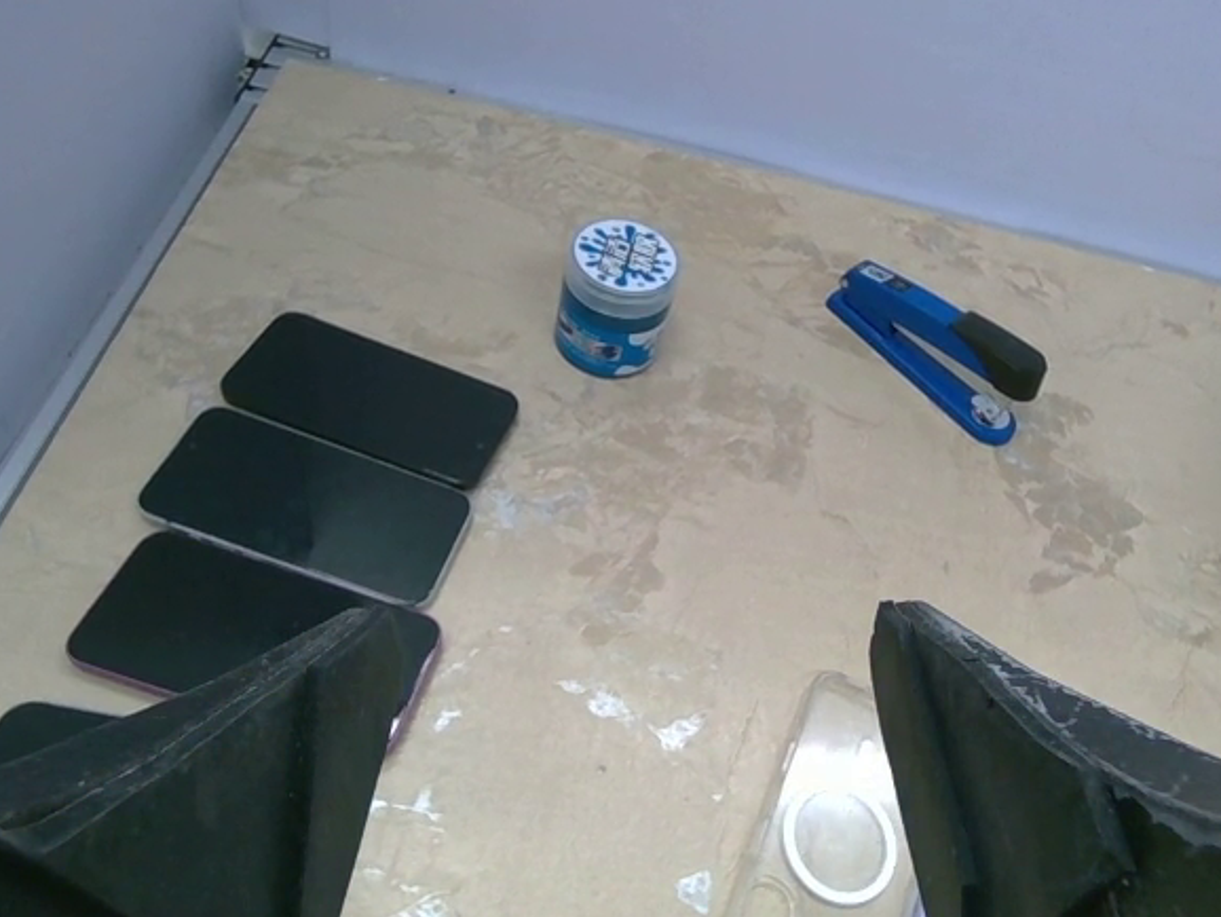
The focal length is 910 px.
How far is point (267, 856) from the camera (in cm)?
10.0
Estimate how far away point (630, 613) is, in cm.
45.9
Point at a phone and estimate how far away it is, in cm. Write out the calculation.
Pixel: (315, 377)
Edges: (246, 352), (499, 446)
Apparent size = √((499 - 246)² + (446 - 352)²) = 270 px
Actual size ≈ 14.5 cm
Depth = focal length · actual size / apparent size = 910 · 14.5 / 270 = 48.9 cm
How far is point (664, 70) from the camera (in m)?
0.671
